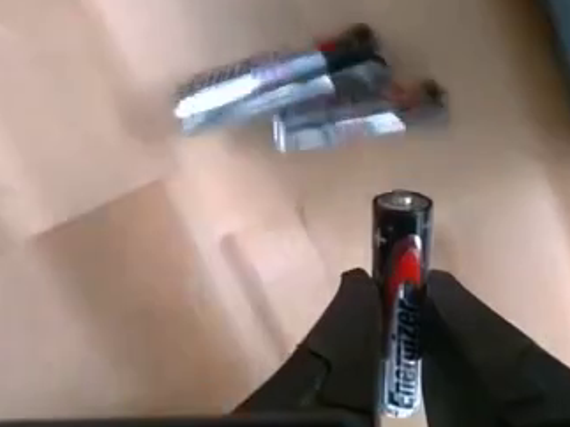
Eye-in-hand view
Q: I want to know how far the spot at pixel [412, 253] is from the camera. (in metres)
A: 0.097 metres
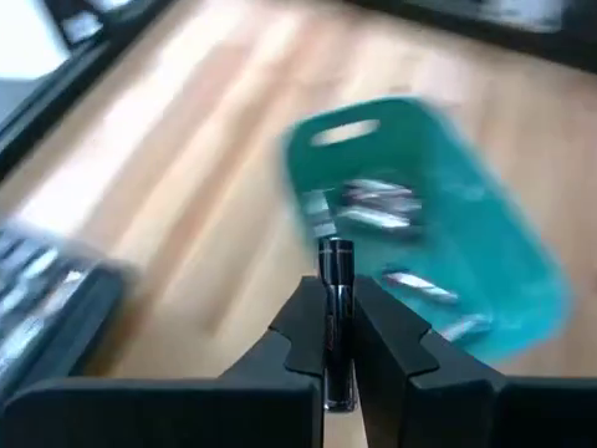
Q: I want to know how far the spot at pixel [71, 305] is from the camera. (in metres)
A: 0.193 metres
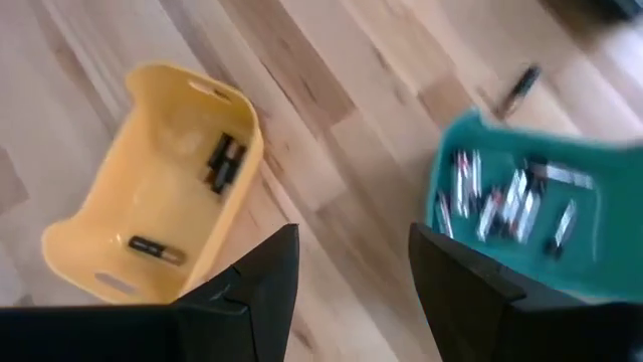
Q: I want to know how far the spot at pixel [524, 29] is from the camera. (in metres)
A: 0.272 metres
